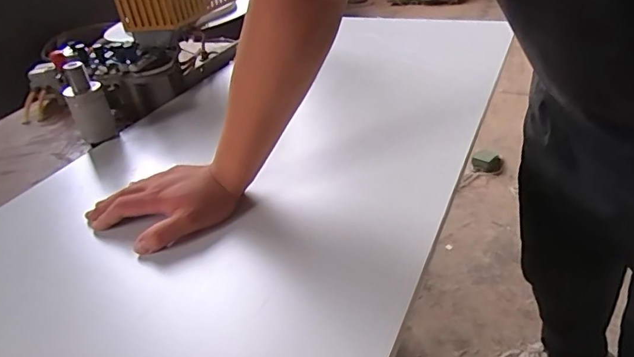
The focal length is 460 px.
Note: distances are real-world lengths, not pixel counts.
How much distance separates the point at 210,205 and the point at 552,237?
493 millimetres

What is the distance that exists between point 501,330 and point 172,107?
1060 millimetres

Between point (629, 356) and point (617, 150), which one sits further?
point (629, 356)

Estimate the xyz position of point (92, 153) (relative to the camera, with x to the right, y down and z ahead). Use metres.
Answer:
(-0.356, -0.043, 0.741)

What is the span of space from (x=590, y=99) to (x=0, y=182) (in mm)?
828

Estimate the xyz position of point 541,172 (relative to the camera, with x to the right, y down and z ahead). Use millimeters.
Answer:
(313, -11, 637)

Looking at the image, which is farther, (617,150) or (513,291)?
(513,291)

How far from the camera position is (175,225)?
0.51m

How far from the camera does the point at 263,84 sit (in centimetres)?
46.5

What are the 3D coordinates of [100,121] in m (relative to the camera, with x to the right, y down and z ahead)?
(-0.357, -0.096, 0.766)

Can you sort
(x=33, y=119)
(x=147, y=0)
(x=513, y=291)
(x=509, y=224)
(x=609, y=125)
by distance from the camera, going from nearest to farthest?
(x=609, y=125)
(x=147, y=0)
(x=33, y=119)
(x=513, y=291)
(x=509, y=224)

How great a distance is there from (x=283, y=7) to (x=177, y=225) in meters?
0.26

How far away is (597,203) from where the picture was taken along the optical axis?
0.56 meters

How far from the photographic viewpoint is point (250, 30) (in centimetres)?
44.8

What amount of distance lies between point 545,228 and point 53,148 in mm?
831

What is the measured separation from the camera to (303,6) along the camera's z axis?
432mm

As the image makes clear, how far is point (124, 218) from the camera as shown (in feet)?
1.81

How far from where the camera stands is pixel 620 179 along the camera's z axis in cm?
52.0

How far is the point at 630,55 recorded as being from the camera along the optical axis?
0.27m

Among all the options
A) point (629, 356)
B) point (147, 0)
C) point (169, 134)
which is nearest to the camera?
point (629, 356)

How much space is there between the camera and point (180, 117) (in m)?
0.82

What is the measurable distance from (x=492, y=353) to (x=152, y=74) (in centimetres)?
110.6

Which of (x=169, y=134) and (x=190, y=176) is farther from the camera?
(x=169, y=134)
